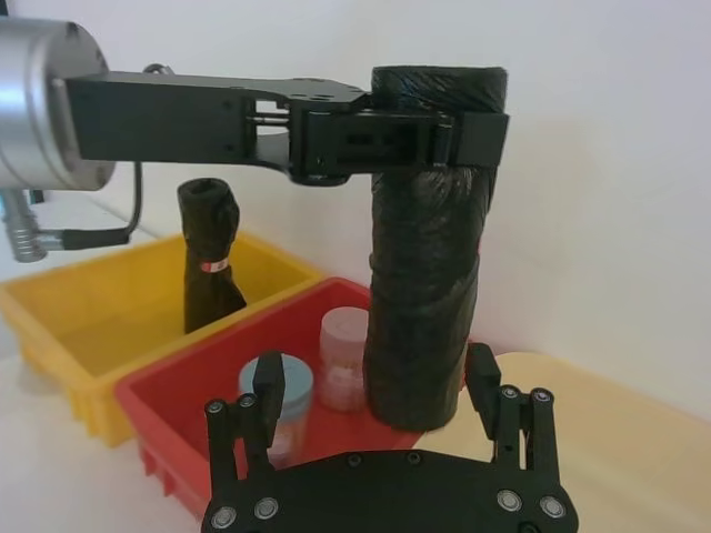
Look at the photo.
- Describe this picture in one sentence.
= A robot gripper and another mechanical arm are near a tall black-wrapped cylinder, with red and yellow bins holding a few items against a white wall.
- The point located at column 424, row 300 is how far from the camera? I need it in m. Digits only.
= 0.181
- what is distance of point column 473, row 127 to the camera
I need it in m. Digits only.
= 0.150
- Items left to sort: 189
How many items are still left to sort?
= 189 items
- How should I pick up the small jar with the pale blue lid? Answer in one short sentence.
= Grip it gently around the sides and keep it upright.
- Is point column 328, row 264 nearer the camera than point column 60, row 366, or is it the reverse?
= point column 60, row 366
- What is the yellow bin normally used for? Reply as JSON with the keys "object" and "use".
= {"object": "yellow bin", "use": "holding and sorting small items"}
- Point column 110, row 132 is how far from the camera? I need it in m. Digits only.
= 0.136
